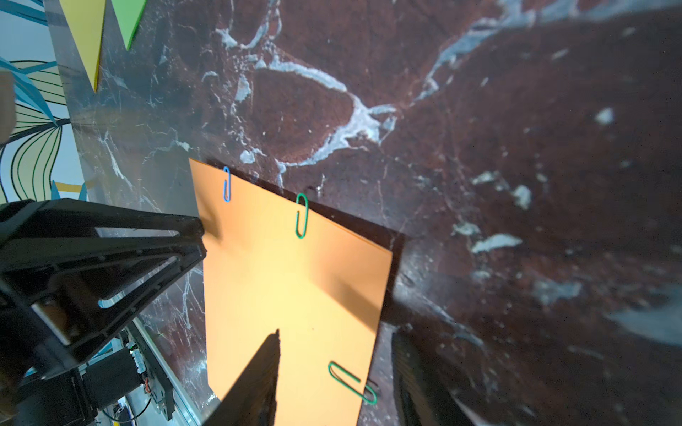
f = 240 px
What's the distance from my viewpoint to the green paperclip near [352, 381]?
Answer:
11.7cm
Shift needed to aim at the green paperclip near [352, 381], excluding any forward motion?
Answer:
Right 0.8cm / down 3.4cm
